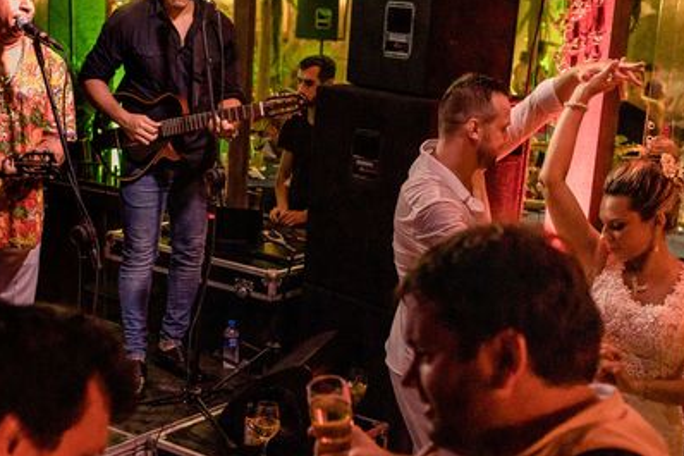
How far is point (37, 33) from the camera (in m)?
4.02
